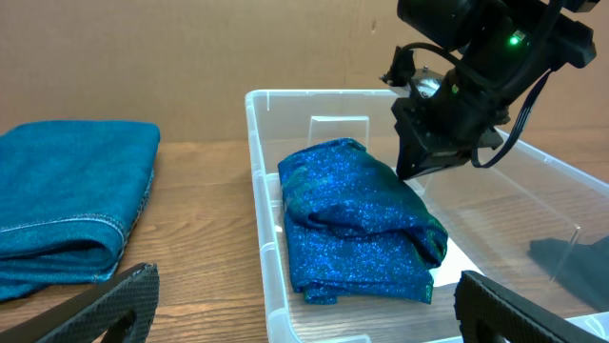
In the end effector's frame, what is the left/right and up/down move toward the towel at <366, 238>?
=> The sideways and vertical offset from the gripper's axis to the towel at <366, 238> is 5.8 centimeters right and 11.3 centimeters down.
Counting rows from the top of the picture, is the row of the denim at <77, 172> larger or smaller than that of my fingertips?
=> The row number is smaller for the denim at <77, 172>.
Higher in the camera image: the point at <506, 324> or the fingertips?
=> The fingertips are higher in the camera image.
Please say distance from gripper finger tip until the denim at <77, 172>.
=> The gap is 38.8 centimeters.
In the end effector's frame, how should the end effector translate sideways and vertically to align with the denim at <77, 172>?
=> The in-plane displacement from the gripper axis to the denim at <77, 172> amounts to 27.5 centimeters left and 9.0 centimeters down.
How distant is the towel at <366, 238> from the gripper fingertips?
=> Roughly 20.8 centimeters.
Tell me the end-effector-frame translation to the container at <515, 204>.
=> It's 22.4 centimeters right, 10.3 centimeters down and 20.9 centimeters forward.
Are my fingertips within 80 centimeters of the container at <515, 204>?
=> Yes
